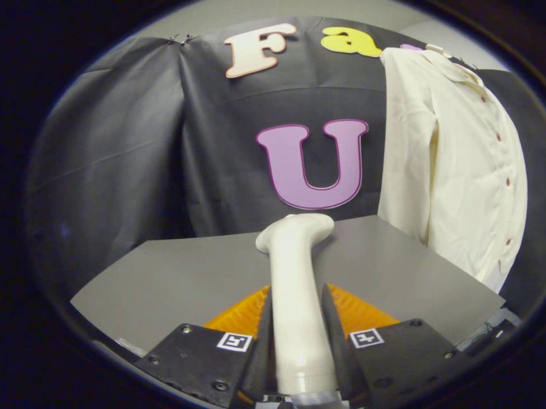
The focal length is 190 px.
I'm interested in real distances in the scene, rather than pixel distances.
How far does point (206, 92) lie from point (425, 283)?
0.722 metres

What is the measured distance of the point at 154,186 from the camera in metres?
0.391

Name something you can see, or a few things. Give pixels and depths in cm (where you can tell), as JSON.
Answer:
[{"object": "cream long-sleeved shirt", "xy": [456, 165], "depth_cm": 14.6}, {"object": "grey table", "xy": [183, 278], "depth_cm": 19.7}, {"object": "cream garment steamer", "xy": [297, 267]}, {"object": "black cloth wall", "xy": [121, 153]}]

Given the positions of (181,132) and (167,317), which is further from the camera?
(181,132)

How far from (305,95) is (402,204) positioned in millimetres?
432

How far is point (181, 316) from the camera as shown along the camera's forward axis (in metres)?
0.126

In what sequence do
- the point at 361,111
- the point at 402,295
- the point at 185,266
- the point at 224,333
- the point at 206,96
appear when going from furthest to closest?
the point at 206,96
the point at 361,111
the point at 185,266
the point at 402,295
the point at 224,333

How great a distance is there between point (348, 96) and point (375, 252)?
19.37 inches

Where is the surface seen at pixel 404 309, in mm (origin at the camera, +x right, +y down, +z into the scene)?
(94, 90, 91)

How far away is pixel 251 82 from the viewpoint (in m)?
0.452

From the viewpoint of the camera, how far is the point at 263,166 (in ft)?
1.794

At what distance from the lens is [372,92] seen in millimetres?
398

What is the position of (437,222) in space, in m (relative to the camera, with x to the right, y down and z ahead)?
(0.201, 0.024, 0.163)

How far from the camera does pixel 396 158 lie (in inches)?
8.49

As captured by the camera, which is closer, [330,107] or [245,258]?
[245,258]

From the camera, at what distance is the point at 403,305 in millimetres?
95

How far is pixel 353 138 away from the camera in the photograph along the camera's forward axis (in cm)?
42.8
